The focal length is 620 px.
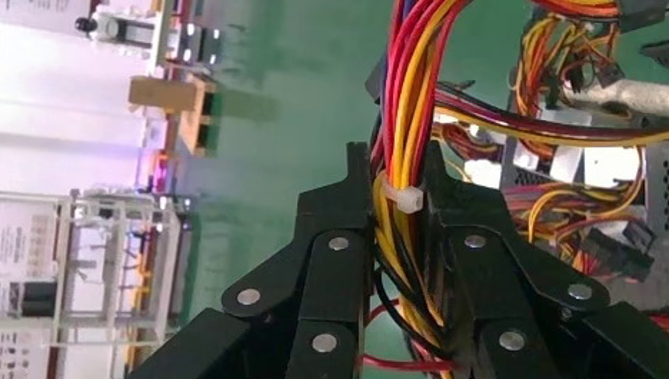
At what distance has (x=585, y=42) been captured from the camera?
1.923ft

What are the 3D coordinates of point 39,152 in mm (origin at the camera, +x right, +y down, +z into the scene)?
(-3434, -438, 7311)

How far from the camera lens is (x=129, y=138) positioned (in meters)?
7.631

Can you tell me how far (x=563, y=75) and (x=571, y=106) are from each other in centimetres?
4.5

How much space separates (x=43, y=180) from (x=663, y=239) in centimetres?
779.2

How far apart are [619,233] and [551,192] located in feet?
0.214

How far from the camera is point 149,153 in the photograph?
773.3 centimetres

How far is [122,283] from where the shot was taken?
742.0 centimetres

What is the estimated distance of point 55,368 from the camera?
7493mm

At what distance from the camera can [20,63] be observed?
7158 mm

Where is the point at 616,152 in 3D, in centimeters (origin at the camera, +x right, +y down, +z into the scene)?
(22.6, -3.0, 48.8)

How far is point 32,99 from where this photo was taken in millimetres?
7227

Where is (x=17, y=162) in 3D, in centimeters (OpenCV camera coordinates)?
(-364.8, -31.9, 724.8)

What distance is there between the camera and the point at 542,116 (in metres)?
0.572

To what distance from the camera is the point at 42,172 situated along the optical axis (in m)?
7.348
